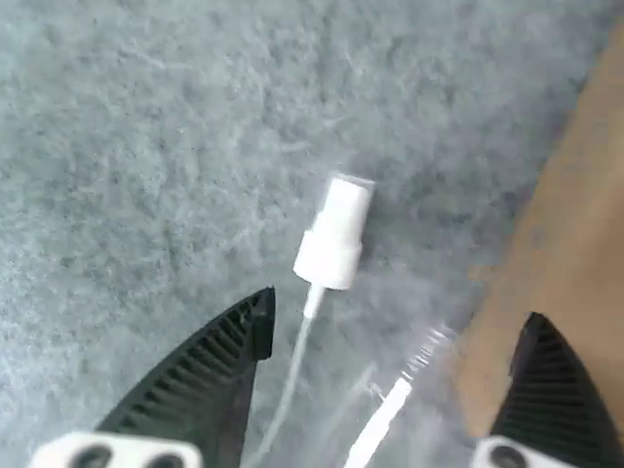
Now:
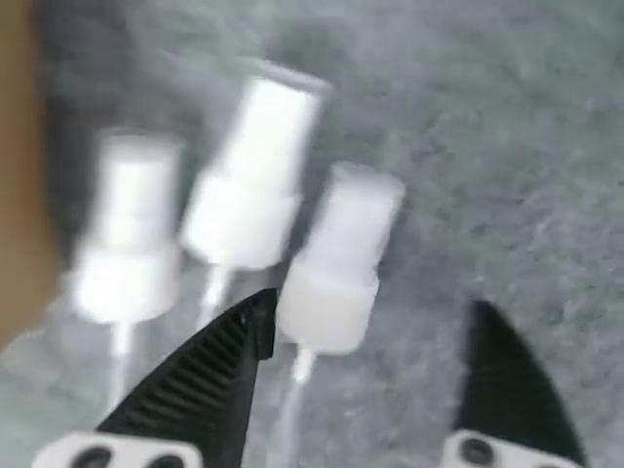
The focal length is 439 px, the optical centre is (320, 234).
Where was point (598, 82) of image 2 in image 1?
out of view
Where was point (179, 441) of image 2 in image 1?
on the gripper
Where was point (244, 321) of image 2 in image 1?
on the gripper
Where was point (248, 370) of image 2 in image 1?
on the gripper
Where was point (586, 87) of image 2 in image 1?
out of view
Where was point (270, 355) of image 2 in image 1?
on the gripper
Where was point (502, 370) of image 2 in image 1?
on the gripper
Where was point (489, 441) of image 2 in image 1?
on the gripper
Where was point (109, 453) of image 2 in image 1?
on the gripper
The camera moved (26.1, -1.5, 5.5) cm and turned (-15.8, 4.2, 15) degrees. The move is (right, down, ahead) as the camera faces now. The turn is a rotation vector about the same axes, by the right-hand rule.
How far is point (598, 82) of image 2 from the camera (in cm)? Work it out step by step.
Same point in image 1: out of view, so can't triangulate
Depth by eye: about 10.2 cm
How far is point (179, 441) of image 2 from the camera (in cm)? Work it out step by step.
Same point in image 1: it moves with the camera, so can't triangulate
Depth by eye: about 8.0 cm
